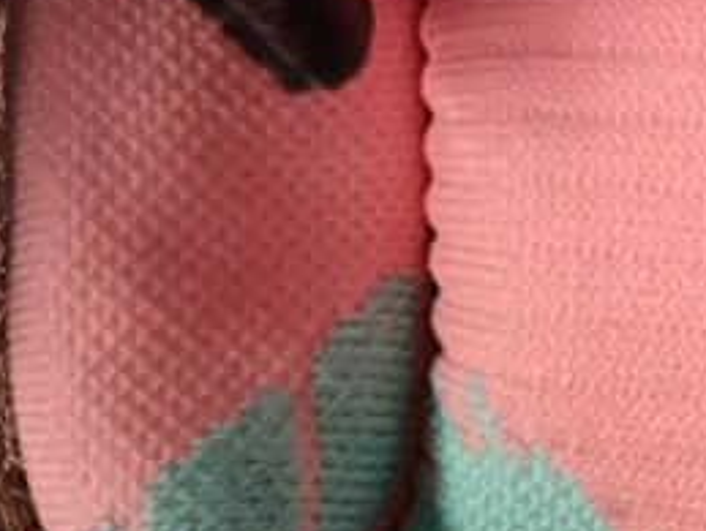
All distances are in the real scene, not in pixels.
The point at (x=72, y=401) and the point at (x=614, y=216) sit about 4.2 cm from each other.
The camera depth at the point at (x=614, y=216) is 6.7 cm.
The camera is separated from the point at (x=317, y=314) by 7.1 cm.
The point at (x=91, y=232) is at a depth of 6.6 cm.
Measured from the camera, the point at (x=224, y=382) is 6.7 cm away.
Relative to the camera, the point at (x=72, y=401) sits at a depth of 6.6 cm.
